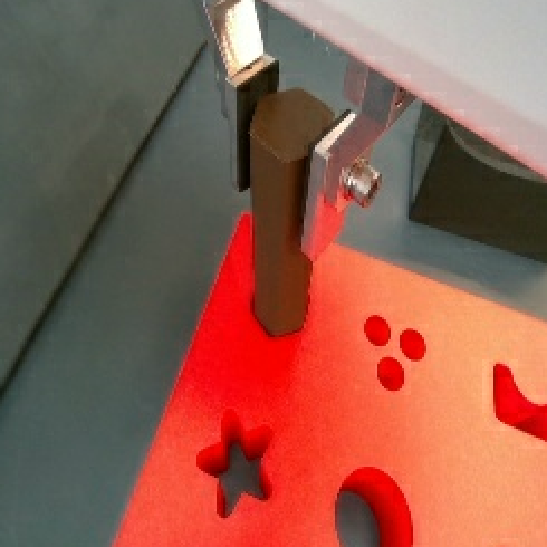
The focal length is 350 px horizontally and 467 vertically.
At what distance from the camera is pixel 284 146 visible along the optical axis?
0.399 feet

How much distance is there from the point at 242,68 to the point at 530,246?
27.3 centimetres

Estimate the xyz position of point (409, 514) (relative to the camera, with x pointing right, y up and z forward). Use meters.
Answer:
(0.063, -0.084, 0.163)

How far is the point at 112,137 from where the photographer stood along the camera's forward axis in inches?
11.76

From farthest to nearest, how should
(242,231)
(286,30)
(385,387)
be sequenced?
1. (286,30)
2. (242,231)
3. (385,387)

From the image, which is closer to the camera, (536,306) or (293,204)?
(293,204)

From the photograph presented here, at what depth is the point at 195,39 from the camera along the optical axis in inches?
15.28

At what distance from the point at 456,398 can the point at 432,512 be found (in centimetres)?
4.7

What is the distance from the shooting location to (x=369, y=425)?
0.586 ft

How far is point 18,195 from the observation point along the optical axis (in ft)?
0.781

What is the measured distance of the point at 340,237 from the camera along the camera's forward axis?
29.3 cm

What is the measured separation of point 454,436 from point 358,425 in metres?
0.048

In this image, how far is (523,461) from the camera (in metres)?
0.175

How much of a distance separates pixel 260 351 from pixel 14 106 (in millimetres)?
223

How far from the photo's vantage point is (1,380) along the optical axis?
0.710ft

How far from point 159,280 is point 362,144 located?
0.201 meters

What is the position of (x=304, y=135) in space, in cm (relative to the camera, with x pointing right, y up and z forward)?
(1.1, 3.7, 12.5)

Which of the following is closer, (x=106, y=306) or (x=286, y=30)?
(x=106, y=306)

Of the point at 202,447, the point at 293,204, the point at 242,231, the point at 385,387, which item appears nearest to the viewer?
the point at 293,204

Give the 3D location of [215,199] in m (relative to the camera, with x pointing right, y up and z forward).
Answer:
(-0.051, 0.048, 0.304)

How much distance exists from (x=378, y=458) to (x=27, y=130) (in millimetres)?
284

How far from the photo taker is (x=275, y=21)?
1.430 feet

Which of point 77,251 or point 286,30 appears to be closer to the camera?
point 77,251
